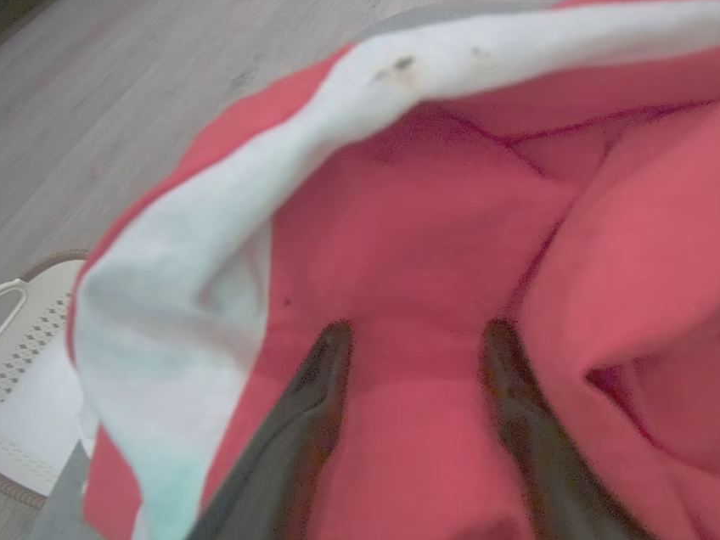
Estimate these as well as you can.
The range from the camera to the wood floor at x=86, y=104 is 1.037 m.
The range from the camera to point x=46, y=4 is 1.390 m.
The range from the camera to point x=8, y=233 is 0.847 m.
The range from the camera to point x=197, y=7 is 1.199 m.
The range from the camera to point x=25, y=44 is 1.262 m.
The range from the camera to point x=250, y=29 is 1.088 m.
